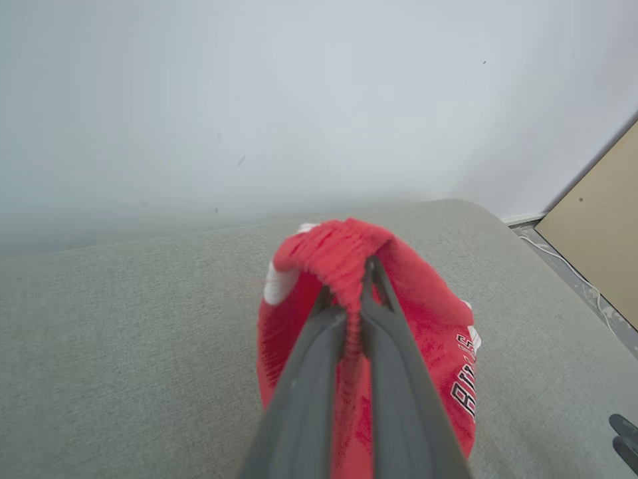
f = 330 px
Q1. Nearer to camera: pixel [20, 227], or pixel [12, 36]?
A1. Pixel [12, 36].

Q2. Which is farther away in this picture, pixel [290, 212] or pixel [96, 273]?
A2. Pixel [290, 212].

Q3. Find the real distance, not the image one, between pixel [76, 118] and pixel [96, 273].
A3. About 15.2 centimeters.

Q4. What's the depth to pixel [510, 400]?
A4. About 29.6 centimeters.

